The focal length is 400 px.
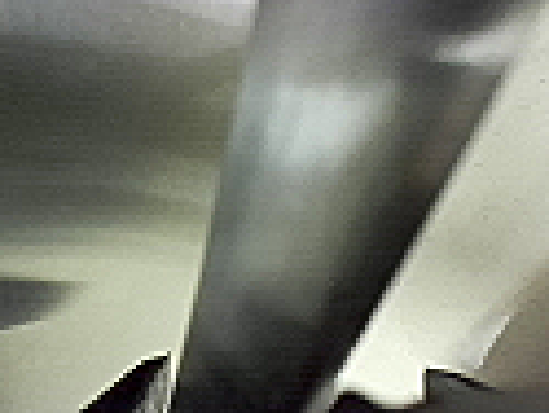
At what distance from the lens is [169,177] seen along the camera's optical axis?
0.405 ft

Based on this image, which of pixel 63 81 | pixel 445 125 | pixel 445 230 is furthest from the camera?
pixel 445 230

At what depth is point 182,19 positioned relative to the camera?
0.311 feet

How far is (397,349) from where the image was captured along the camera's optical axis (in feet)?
2.591

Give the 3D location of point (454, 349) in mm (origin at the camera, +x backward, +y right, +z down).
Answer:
(-816, 350, 281)

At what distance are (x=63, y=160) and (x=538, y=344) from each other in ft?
3.155

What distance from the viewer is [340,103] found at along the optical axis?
0.055 meters

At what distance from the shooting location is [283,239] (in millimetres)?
63

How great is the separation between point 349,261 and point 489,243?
29.59 inches

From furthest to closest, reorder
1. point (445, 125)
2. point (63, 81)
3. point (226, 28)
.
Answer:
point (226, 28) → point (63, 81) → point (445, 125)

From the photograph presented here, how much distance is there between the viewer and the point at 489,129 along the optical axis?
664 millimetres

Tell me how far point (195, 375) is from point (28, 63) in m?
0.074

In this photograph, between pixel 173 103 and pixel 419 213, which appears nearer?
pixel 419 213

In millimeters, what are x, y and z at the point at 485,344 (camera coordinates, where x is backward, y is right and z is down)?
(-824, 411, 273)

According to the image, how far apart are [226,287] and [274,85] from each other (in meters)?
0.036

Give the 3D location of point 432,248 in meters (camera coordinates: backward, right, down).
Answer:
(-0.699, 0.264, 0.071)

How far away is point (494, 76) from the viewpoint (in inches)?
3.12

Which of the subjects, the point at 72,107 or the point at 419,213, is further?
the point at 72,107

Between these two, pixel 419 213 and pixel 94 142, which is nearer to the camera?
pixel 419 213

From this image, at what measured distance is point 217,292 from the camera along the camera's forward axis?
0.243 feet

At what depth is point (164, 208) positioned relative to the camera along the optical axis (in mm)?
130

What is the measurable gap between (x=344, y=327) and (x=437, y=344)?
830 millimetres
